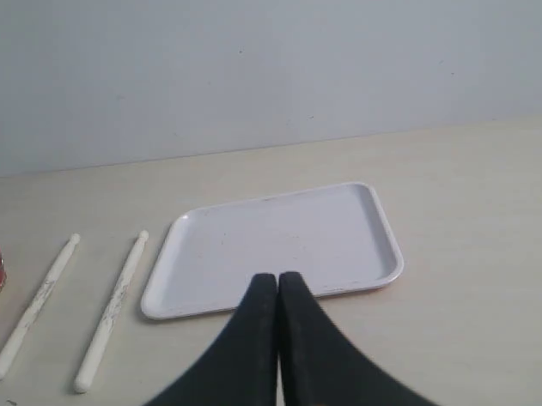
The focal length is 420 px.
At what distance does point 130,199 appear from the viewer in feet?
2.16

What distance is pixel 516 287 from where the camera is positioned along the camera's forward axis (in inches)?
14.02

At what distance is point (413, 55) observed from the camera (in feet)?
1.95

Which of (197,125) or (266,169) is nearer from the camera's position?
(266,169)

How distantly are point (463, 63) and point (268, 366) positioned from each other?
2.039ft

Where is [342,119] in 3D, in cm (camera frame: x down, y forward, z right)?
(-13.3, 67.0, 11.3)

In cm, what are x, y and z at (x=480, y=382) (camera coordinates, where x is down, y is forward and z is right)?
(12.2, 29.5, 14.2)

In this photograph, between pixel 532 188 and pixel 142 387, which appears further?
pixel 532 188

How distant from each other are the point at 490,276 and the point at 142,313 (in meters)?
0.33

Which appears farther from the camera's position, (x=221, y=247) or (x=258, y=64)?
(x=258, y=64)

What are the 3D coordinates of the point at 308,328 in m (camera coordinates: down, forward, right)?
(0.025, 0.087, 0.008)

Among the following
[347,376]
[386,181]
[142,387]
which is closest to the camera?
[347,376]

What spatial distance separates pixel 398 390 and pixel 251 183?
0.56 m

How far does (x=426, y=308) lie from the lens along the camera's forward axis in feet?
1.17

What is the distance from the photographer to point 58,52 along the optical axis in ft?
2.25

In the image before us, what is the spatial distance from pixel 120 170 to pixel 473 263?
1.991ft

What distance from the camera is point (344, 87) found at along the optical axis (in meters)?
0.64

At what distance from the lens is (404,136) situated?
2.103ft

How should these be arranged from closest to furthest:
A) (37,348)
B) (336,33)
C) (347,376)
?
1. (347,376)
2. (37,348)
3. (336,33)

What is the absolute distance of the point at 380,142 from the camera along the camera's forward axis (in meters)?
0.64

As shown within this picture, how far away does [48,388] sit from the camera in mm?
375

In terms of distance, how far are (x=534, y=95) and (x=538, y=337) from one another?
41.9 cm

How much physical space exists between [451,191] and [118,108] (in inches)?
21.60
